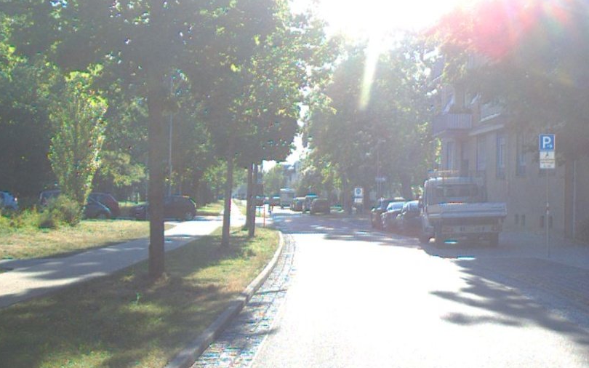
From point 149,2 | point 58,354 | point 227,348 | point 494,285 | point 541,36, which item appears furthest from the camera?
point 541,36

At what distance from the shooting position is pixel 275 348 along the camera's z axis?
12930mm

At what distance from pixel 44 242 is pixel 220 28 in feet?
52.3

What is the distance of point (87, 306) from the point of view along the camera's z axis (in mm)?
16782

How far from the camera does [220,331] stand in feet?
45.6

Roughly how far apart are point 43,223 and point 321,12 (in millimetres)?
12650

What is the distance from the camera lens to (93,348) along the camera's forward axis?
12508 mm

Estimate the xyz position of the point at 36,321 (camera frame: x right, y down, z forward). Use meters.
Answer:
(-3.18, 1.63, 14.93)

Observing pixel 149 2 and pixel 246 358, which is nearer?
pixel 246 358

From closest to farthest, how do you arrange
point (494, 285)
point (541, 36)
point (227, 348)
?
point (227, 348), point (494, 285), point (541, 36)

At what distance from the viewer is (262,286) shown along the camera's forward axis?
20125 mm

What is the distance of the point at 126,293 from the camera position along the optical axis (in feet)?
59.3

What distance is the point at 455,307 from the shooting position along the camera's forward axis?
1708 centimetres

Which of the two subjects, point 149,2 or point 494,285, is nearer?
point 149,2

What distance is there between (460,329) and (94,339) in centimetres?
435

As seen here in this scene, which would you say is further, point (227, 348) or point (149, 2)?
point (149, 2)

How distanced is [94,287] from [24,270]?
3923mm

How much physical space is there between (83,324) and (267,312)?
308 centimetres

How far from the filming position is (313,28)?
91.8 ft

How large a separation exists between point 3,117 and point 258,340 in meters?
61.9

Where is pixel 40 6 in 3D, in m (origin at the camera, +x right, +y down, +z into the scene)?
(-3.66, -2.46, 17.49)

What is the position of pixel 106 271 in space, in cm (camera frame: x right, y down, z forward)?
(-369, 165, 2363)

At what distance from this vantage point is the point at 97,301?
17.4 meters
